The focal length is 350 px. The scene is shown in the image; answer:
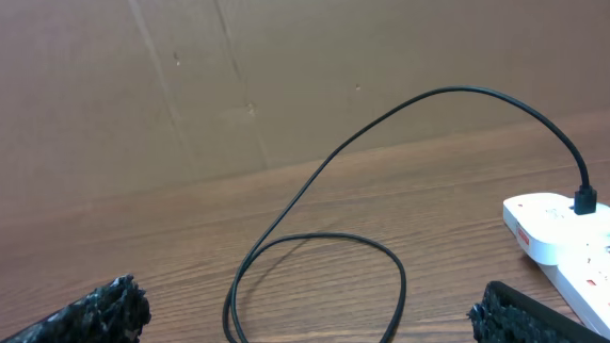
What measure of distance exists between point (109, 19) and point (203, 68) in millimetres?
171

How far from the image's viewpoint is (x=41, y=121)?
2.224 ft

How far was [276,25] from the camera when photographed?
1.832 feet

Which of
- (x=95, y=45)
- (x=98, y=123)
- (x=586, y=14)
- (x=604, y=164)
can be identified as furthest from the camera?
(x=98, y=123)

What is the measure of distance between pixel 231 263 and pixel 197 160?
30.7 centimetres

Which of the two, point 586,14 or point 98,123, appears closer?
point 586,14

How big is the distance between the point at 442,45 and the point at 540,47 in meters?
0.15

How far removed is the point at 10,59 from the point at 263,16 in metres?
0.47

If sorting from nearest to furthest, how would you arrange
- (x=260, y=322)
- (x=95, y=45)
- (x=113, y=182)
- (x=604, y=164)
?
1. (x=260, y=322)
2. (x=604, y=164)
3. (x=95, y=45)
4. (x=113, y=182)

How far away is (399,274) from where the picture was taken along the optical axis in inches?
13.46

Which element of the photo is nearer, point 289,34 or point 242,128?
point 289,34

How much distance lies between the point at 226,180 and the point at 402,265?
41.2 cm

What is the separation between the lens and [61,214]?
0.72 metres

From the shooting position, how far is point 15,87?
655mm

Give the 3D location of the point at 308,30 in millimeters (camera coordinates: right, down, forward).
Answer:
(7, -228, 557)

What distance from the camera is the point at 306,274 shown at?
376mm

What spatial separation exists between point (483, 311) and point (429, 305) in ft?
0.76

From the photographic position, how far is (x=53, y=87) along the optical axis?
2.120 ft

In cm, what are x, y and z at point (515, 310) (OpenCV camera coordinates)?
(4.9, 3.2, 7.8)

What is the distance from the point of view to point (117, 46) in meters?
0.60

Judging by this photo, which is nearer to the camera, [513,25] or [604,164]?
[604,164]

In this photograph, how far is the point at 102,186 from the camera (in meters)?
0.72

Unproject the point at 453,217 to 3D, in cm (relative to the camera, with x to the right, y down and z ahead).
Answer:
(17.4, 5.4, 39.9)
